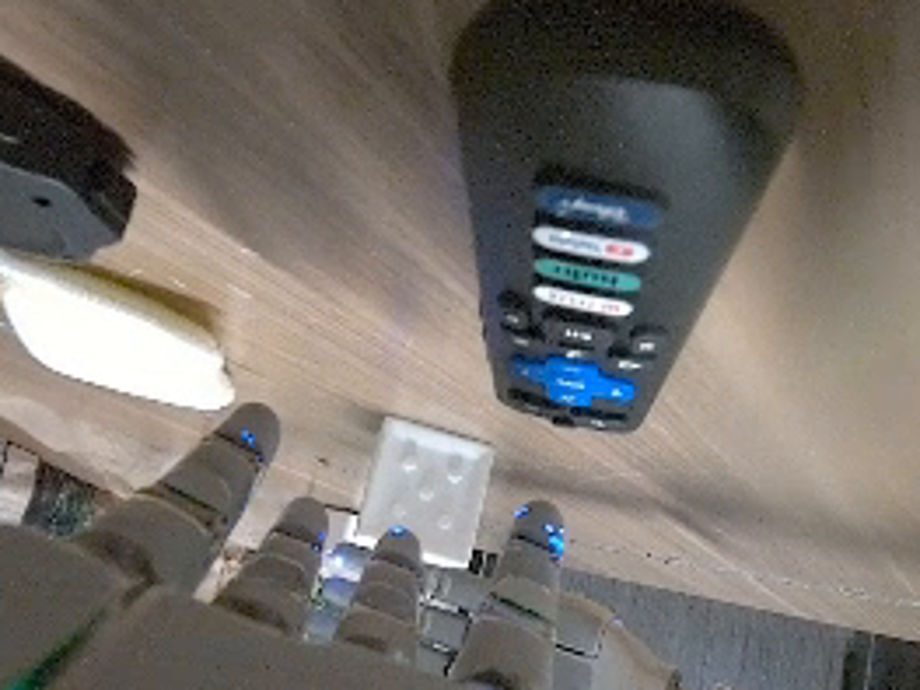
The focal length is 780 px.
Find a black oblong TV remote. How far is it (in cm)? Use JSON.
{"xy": [627, 89], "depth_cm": 8.8}
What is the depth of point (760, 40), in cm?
8.7
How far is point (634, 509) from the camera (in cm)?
41.9
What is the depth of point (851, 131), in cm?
11.1
